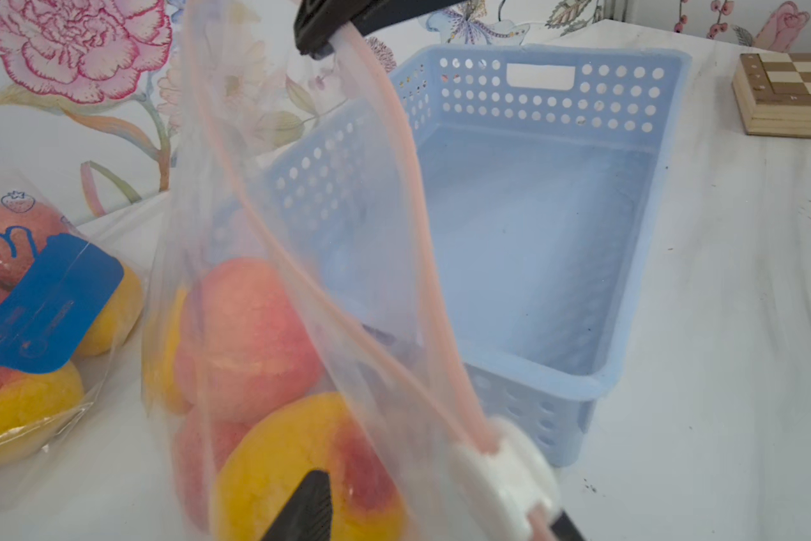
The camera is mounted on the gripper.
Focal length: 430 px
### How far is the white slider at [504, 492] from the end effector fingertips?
1.3 in.

